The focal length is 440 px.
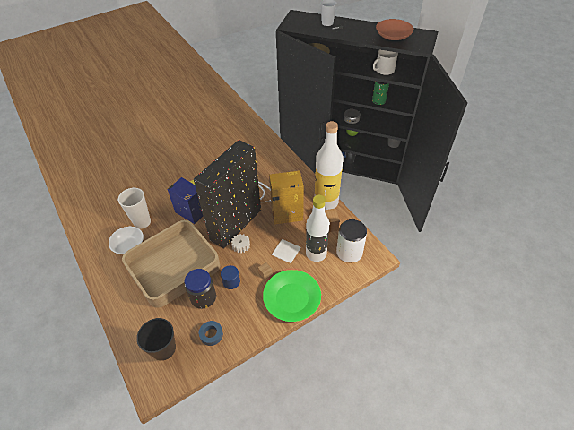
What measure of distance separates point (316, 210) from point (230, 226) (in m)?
0.281

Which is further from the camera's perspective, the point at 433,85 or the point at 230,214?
the point at 433,85

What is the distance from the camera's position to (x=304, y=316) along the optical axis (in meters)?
1.105

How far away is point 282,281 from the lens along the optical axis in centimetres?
118.1

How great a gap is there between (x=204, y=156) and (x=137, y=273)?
19.35 inches

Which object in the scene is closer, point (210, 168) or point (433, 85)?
point (210, 168)

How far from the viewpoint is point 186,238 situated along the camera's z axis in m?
1.287

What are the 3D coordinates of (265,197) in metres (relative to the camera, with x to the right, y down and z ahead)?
(-0.070, -0.056, 1.387)

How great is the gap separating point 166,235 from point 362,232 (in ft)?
1.840

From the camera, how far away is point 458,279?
2.040m

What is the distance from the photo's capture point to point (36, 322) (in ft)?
6.382

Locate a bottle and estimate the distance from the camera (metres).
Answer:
[317,231], 1.123 metres

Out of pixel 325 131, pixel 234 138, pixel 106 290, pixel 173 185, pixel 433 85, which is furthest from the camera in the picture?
pixel 325 131

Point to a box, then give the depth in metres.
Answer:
(229, 193), 1.149 metres

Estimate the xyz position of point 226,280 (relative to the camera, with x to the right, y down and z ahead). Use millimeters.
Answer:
(-159, 173, 1145)

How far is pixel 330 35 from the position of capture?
1.930 metres

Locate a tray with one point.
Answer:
(169, 262)

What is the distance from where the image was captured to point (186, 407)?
1.703m

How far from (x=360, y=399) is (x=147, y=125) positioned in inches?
52.33

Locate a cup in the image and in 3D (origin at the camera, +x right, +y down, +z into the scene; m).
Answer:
[136,210], at (-0.428, -0.011, 1.245)

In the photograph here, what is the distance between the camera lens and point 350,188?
95.14 inches
